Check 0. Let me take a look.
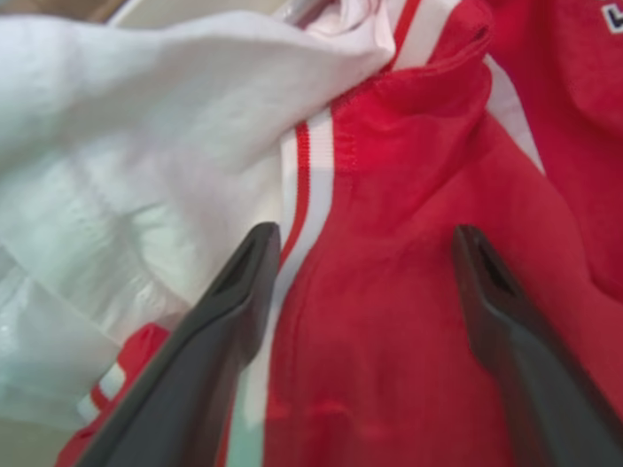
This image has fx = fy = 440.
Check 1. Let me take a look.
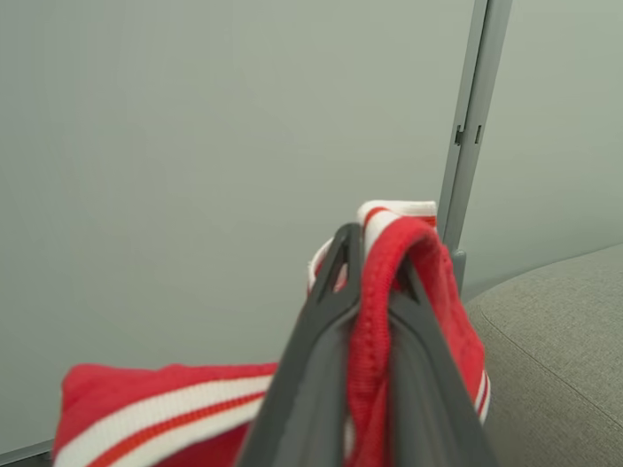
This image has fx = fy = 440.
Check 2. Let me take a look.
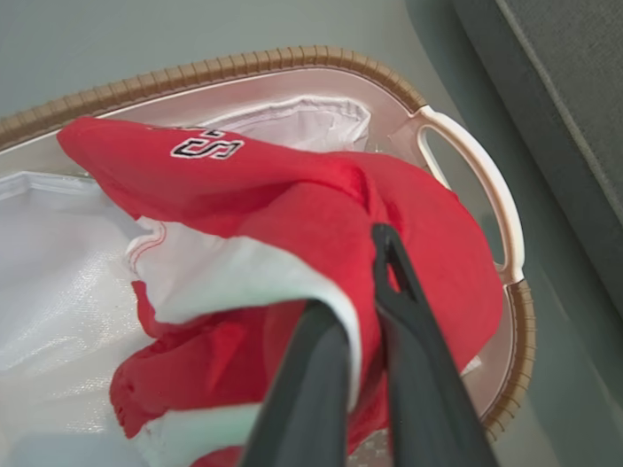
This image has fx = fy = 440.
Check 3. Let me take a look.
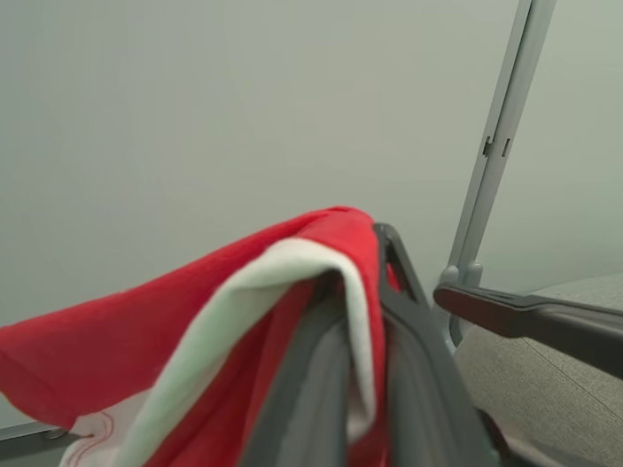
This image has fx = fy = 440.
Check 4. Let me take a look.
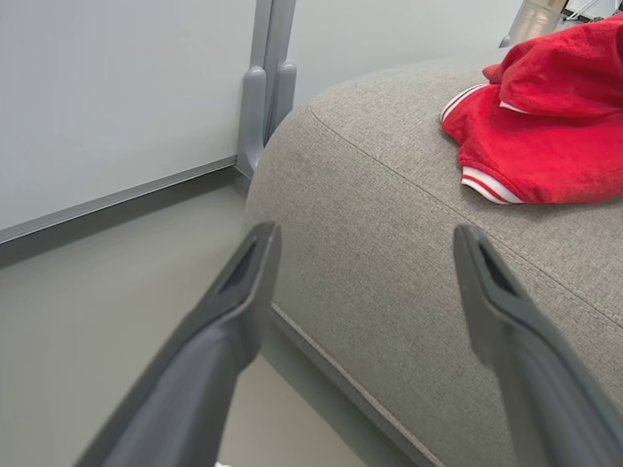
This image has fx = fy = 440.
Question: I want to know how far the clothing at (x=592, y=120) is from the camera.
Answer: 12.1 in.

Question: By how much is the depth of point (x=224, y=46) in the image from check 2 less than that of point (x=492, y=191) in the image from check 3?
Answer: 15.3 in.

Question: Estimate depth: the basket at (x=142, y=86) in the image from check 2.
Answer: 8.0 in.

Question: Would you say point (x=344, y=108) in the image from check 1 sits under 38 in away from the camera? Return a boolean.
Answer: True

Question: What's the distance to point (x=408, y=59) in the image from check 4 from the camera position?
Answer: 38.4 in.

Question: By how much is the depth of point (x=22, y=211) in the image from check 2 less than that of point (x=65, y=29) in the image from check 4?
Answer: 9.4 in.

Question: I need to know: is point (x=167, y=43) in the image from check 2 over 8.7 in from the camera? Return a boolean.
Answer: True

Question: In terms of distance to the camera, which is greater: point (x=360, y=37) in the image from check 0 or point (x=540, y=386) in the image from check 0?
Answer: Point (x=360, y=37) in the image from check 0.

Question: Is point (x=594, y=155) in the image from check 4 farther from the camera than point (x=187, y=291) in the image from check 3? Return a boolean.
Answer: True

